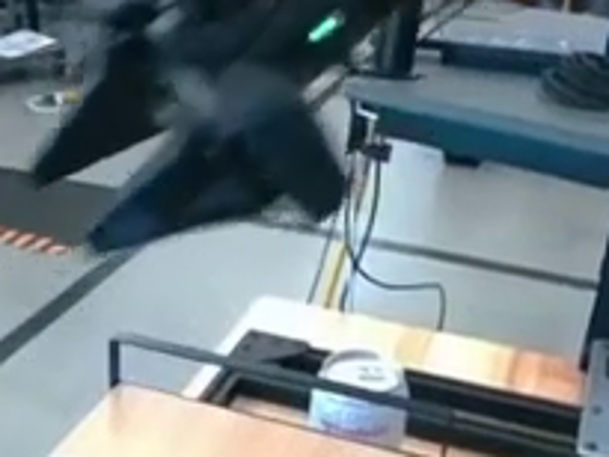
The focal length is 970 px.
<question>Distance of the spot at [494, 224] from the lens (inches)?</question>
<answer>The depth is 134.0 in.</answer>
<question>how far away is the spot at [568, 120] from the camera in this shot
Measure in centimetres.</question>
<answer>Maybe 113.9 cm.</answer>
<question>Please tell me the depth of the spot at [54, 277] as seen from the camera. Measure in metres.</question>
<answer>Looks like 2.853 m.</answer>
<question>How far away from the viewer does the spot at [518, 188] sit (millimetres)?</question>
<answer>That's 3705 mm.</answer>
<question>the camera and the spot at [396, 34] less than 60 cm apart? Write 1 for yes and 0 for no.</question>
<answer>0</answer>
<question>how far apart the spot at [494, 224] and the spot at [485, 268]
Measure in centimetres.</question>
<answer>About 35.7 cm.</answer>
